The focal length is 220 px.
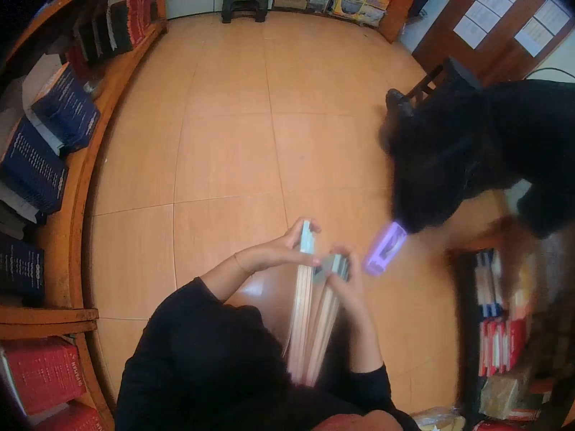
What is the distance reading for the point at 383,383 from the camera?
318 mm

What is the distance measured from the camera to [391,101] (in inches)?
33.41

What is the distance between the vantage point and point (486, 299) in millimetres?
566

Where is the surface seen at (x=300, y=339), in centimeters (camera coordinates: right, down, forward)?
(1.9, 21.1, 33.3)

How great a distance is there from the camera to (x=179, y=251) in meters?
0.67

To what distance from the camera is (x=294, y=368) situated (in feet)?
1.03

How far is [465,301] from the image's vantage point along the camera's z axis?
26.81 inches

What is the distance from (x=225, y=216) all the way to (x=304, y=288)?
46.1cm

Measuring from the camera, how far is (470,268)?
677 millimetres

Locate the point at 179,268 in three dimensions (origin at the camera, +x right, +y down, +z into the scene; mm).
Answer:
(-357, 170, 649)

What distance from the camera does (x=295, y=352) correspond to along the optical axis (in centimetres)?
32.4

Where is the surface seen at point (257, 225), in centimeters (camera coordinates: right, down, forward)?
(-10.1, 3.4, 75.1)

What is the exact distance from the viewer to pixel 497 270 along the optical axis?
53.8 centimetres

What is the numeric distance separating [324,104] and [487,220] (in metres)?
1.02
